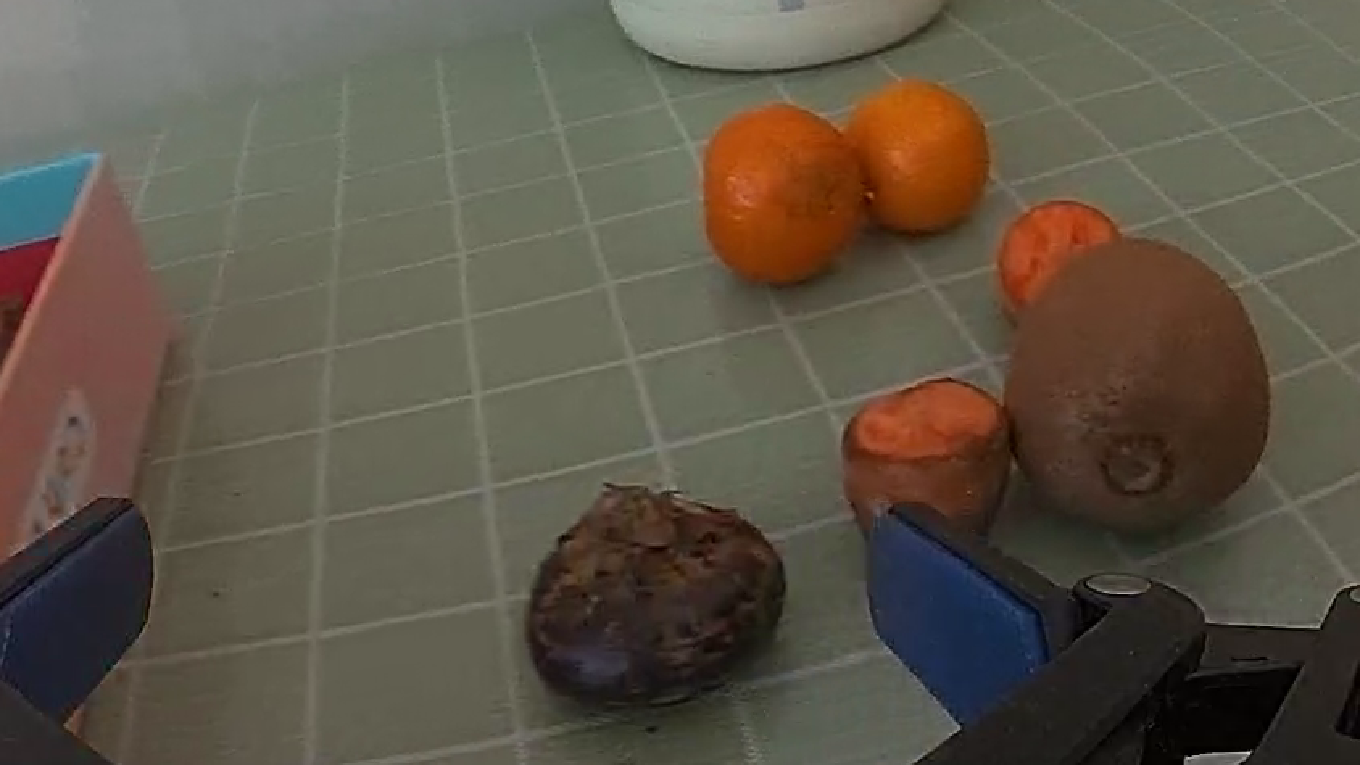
A point further along the ray from the dark brown chestnut-like fruit near (655, 616) past the kiwi lies on which side of the kiwi, right or left?
right
To make the dark brown chestnut-like fruit near (655, 616)'s bounding box enclose the kiwi as well, do you extend it on the right or left side?
right
If you slide a sheet of paper up over the printed photo from its bottom edge, which of the dark brown chestnut-like fruit near (655, 616) or the kiwi gets hidden first?
the dark brown chestnut-like fruit
